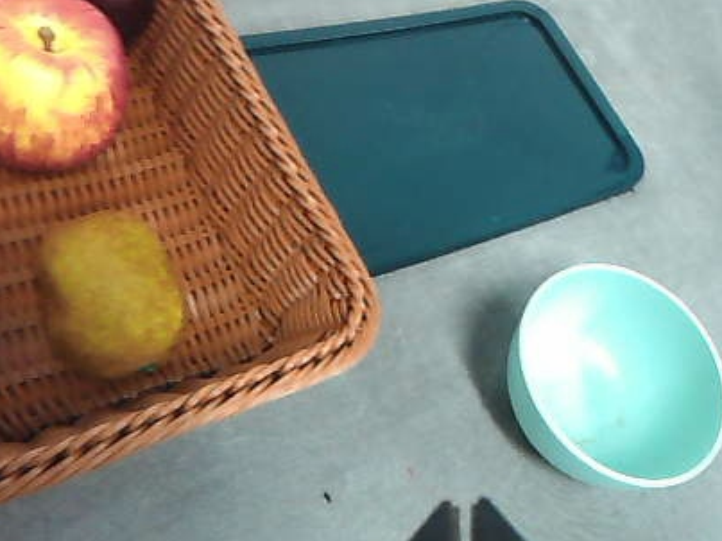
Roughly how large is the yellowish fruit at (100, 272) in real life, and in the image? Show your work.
True size ≈ 6.4 cm
Edges: (77, 219), (141, 368)
Size in the image = √((141 - 77)² + (368 - 219)²) = 162 px
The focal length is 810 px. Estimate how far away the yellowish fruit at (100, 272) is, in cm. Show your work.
Depth = focal length × true size / size in the image = 810 × 6.4 / 162 = 32.0 cm
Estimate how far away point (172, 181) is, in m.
0.407
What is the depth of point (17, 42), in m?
0.328
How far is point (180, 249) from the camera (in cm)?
39.3
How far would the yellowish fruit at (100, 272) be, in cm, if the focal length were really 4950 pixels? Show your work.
Depth = focal length × true size / size in the image = 4950 × 6.4 / 162 = 195.6 cm
